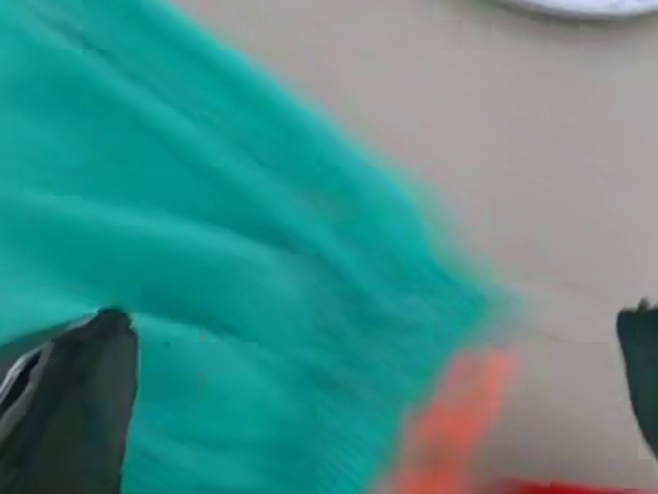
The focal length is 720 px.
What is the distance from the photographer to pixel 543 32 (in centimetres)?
34.8

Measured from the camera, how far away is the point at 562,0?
356 mm

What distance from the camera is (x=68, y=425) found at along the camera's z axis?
0.072 m

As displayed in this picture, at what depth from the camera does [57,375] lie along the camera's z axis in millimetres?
71
